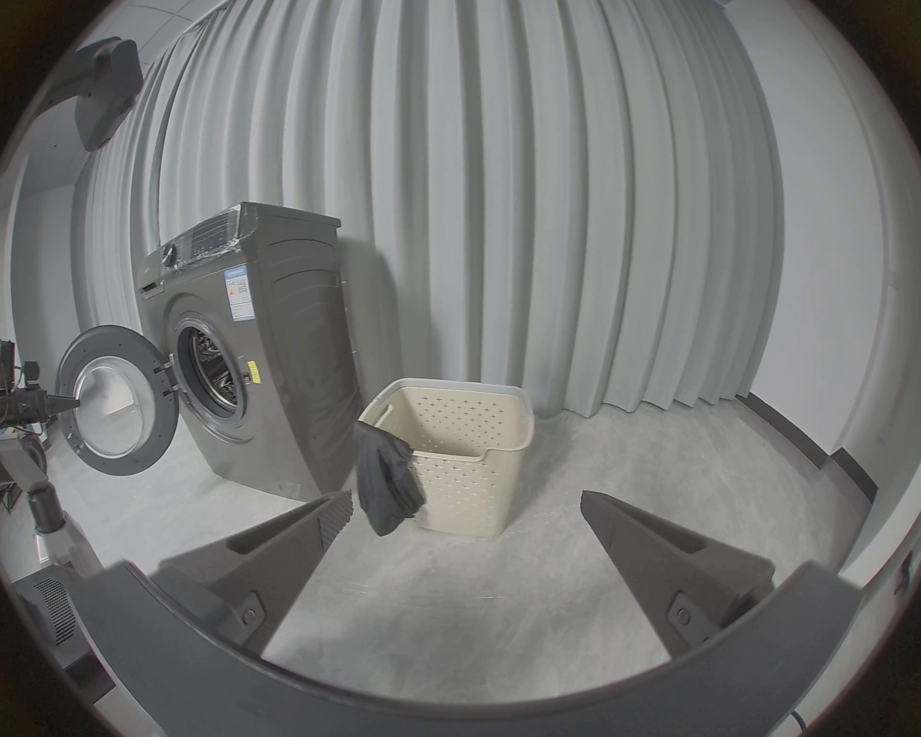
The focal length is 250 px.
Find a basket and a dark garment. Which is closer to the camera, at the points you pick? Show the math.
Basket: pixel (468, 433), depth: about 75.3 cm
Dark garment: pixel (388, 492), depth: about 48.6 cm
Compare the depths: 48.6 < 75.3
Answer: dark garment
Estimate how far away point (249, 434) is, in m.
0.564
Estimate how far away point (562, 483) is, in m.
0.772
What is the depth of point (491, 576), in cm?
50.4
